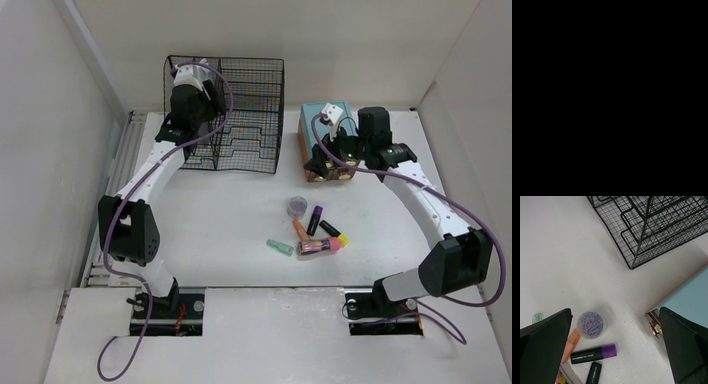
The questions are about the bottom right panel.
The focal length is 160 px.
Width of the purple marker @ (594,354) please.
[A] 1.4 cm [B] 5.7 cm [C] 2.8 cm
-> [C]
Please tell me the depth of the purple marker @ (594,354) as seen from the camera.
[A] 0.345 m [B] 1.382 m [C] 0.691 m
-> [A]
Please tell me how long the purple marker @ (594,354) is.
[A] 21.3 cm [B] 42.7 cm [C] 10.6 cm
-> [C]
